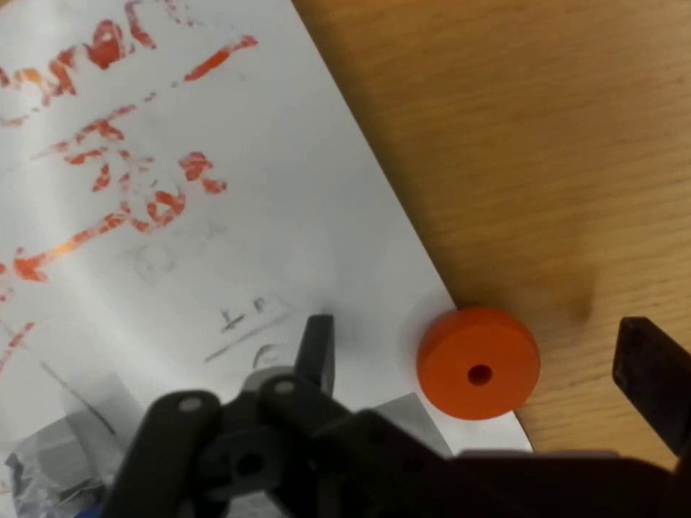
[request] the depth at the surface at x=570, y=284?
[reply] About 6.4 inches from the camera.
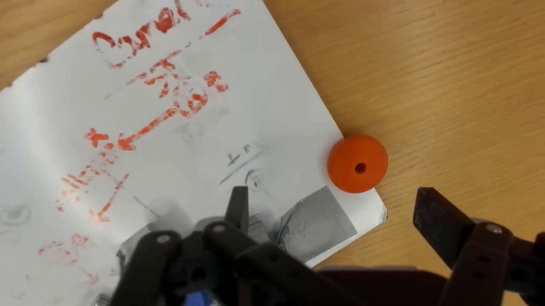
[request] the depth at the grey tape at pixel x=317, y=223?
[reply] About 8.5 inches from the camera.
